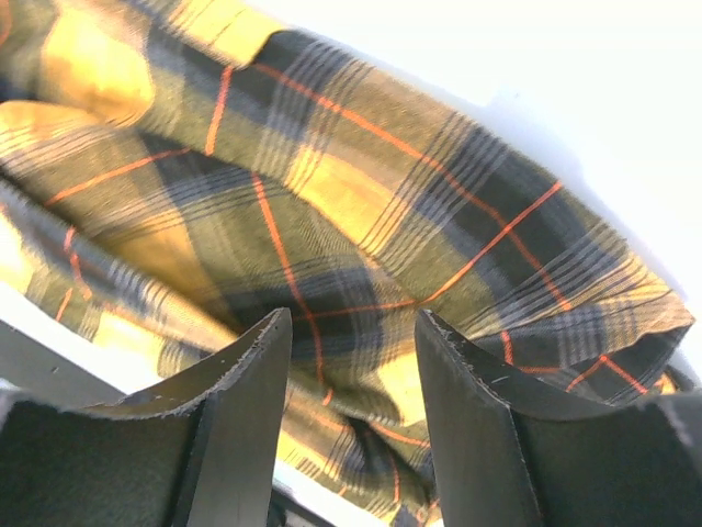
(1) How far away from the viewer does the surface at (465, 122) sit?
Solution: approx. 17.0 centimeters
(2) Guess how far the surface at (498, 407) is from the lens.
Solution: approx. 6.6 centimeters
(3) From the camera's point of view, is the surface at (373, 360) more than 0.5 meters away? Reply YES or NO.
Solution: NO
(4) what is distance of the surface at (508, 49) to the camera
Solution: approx. 16.9 centimeters
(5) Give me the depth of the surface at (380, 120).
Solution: approx. 17.6 centimeters
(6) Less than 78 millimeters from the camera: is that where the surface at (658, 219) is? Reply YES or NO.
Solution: NO
